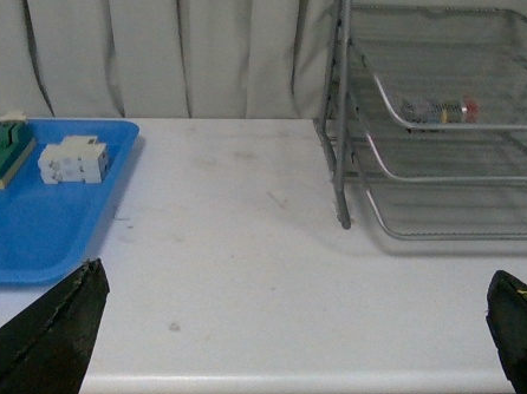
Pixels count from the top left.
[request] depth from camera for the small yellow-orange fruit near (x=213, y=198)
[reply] small yellow-orange fruit not visible
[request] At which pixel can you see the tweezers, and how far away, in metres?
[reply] not found
[request] What would you say the width of the white block near (x=72, y=162) is?
[reply] 0.083 m
